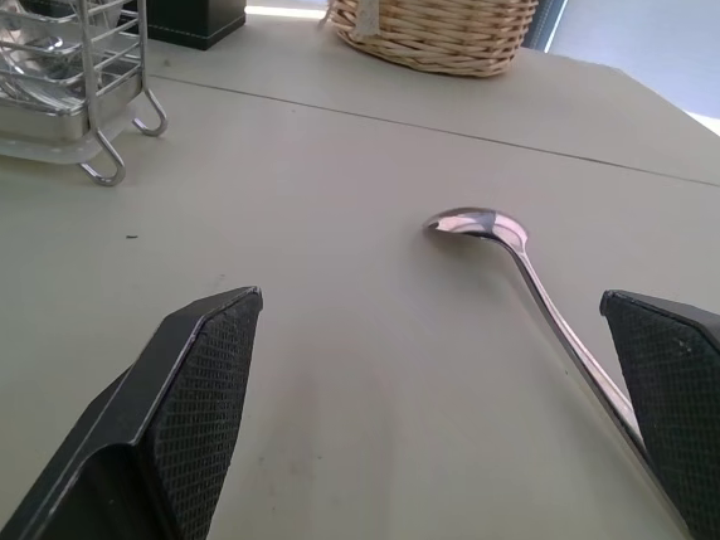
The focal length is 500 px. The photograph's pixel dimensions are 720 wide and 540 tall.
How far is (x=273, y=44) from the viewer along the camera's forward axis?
0.428 m

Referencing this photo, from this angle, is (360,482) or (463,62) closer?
(360,482)

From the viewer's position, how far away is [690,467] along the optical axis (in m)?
0.074

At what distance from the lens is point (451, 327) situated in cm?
17.5

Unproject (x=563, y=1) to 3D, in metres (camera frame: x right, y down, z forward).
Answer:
(0.365, -0.481, 0.881)

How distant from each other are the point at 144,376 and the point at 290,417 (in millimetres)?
71

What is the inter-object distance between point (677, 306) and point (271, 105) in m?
0.273

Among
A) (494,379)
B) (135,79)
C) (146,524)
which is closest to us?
(146,524)

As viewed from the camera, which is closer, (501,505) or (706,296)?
(501,505)

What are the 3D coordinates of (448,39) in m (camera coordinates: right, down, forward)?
(0.081, -0.209, 0.446)

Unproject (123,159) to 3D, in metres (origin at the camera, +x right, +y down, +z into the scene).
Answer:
(-0.107, -0.050, 0.220)

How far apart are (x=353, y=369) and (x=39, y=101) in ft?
0.538

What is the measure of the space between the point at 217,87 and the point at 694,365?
1.008 feet

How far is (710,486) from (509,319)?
11.6 centimetres

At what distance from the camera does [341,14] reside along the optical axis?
425mm

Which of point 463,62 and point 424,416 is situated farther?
point 463,62

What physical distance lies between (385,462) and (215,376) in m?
0.066

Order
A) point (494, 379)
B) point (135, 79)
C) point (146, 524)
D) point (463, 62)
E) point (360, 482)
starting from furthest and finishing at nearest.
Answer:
point (463, 62), point (135, 79), point (494, 379), point (360, 482), point (146, 524)

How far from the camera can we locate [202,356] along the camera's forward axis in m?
0.073

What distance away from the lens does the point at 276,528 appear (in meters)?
0.107

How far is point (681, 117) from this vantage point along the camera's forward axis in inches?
21.64

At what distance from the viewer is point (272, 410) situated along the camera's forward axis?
13.1 cm

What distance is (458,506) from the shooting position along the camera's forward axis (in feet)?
0.399
